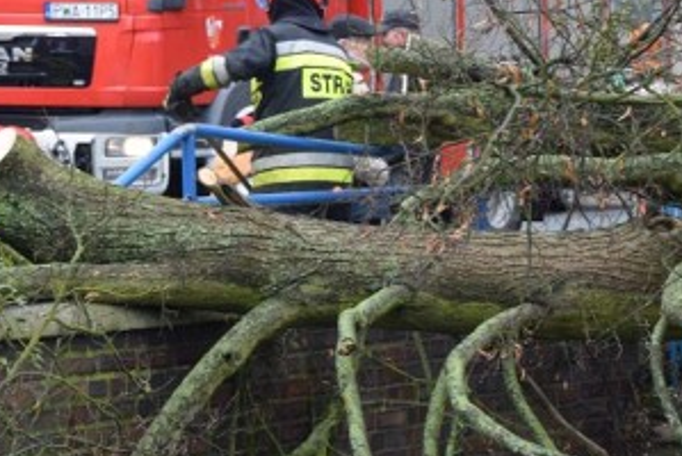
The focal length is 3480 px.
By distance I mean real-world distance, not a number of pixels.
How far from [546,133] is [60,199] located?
174 centimetres

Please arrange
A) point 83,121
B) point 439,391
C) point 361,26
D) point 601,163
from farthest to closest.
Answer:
point 83,121
point 361,26
point 601,163
point 439,391

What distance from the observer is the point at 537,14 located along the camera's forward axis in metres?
13.3

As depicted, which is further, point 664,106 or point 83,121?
point 83,121

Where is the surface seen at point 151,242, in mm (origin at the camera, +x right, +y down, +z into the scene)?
(-670, 52, 12327)

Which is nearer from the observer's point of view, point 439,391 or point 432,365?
point 439,391

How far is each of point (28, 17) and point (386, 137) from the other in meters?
7.94

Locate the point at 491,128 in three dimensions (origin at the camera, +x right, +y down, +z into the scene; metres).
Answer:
(0.57, -0.37, 13.07)

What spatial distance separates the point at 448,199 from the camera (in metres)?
12.6

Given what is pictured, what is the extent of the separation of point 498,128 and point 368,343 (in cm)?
189

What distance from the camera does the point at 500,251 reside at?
488 inches

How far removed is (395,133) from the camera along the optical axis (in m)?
14.0

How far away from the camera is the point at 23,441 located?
36.1 feet

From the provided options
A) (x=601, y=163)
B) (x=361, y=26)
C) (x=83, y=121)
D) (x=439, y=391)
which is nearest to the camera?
(x=439, y=391)

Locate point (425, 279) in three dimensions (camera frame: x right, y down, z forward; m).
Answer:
(0.30, 0.18, 12.19)

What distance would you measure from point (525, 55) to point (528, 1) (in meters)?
0.98

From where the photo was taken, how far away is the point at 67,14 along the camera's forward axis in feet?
71.5

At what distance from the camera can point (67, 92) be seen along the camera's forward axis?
2186 centimetres

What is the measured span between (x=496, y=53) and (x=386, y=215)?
833 millimetres

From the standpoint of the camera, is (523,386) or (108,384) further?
(523,386)

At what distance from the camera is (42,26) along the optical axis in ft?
71.6

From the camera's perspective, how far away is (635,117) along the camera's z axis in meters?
13.0

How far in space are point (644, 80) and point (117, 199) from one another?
6.37 feet
